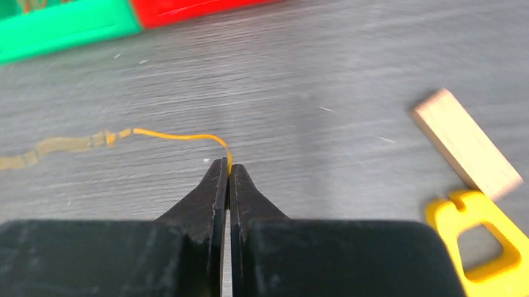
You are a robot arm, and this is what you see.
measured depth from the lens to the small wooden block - 20.7 centimeters
